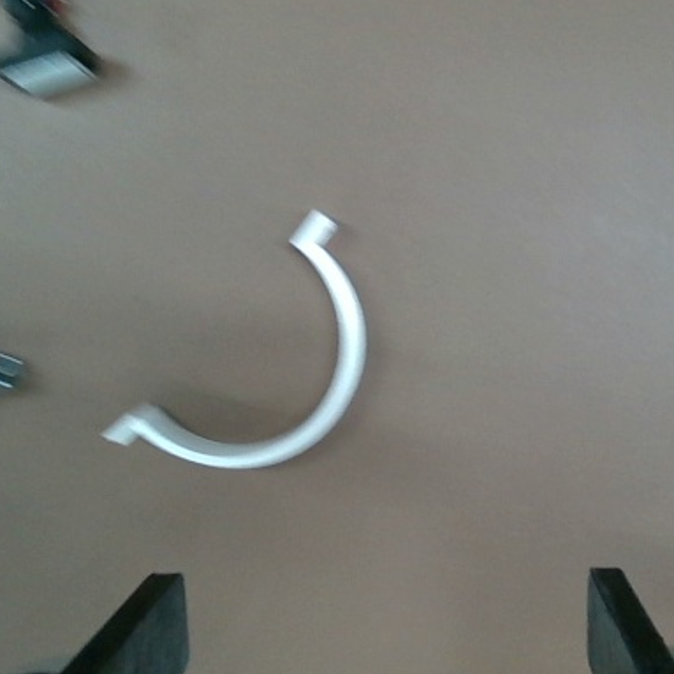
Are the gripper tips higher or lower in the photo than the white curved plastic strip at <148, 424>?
lower
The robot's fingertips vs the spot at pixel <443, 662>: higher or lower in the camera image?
higher
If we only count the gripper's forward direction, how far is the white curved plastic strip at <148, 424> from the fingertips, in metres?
about 0.264 m
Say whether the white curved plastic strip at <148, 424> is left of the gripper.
yes
